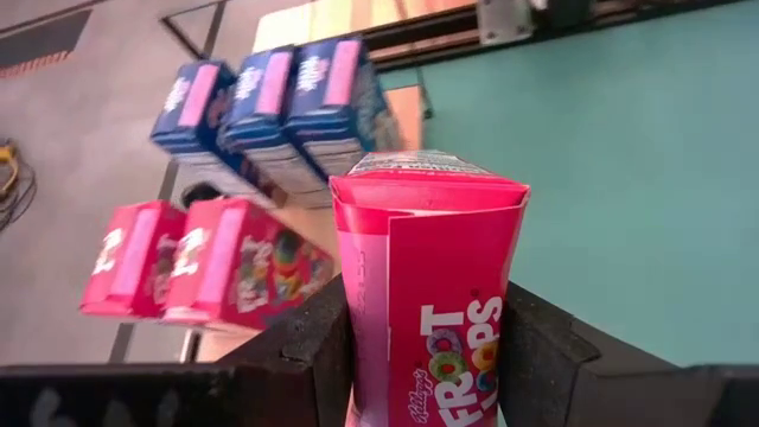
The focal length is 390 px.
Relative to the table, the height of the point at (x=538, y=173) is 0.0cm.
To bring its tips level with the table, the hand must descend 22.7cm.
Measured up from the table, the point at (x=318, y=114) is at 16.3cm.
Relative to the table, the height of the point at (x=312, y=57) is 16.3cm.
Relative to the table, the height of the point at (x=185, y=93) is 16.4cm.
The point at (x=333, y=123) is 15.8cm above the table.
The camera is 33.4cm above the table.
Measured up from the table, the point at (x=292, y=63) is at 15.7cm.
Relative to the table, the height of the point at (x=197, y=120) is 16.1cm.
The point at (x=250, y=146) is 14.5cm above the table.
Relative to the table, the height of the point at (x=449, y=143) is 0.0cm.
